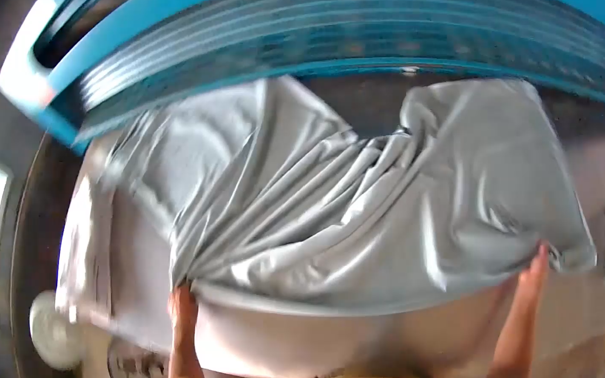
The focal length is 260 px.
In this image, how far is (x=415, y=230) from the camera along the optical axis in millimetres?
511

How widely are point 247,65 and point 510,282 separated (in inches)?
38.13

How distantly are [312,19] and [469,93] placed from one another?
538 millimetres

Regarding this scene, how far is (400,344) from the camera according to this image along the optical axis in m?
0.44

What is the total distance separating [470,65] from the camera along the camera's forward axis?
644 millimetres

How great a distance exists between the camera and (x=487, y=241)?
45.7 cm

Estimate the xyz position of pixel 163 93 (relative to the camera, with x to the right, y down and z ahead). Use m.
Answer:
(-0.595, -0.405, 0.941)

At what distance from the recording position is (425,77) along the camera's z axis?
68.1 centimetres

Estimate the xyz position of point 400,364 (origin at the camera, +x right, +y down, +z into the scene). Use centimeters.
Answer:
(20.6, 38.6, 45.3)

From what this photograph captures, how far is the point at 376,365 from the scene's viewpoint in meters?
0.48

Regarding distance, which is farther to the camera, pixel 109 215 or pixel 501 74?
pixel 109 215

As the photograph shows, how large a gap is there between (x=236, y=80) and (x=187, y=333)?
77.0 cm

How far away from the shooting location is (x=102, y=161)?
0.87 metres

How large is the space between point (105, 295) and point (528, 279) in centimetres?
122.9

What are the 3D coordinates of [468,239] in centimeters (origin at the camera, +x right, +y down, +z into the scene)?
(35.2, 10.5, 47.2)

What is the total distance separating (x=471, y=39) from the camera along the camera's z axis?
0.65 meters

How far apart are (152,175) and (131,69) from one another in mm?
579

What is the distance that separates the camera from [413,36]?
2.202 feet

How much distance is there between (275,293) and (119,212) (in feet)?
2.14
